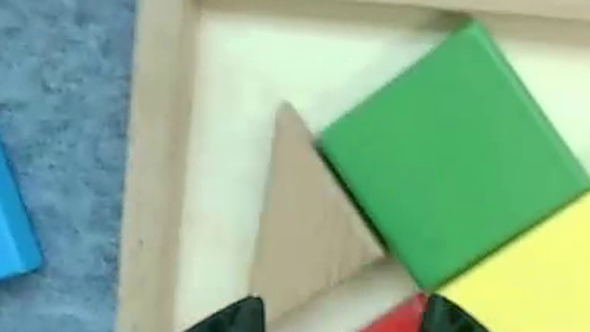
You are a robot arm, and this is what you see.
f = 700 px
Q1. What's the distance to the green square from the camera position (cm)? Round it. Number only.
A1. 12

Q2. open gripper how much for the green square (cm)? Round it. Number only.
A2. 3

Q3. Give the 3D distance separating the green square near (450,159) and the small tan triangle near (316,240). (Unit: cm) Round it. Number only.
A3. 3

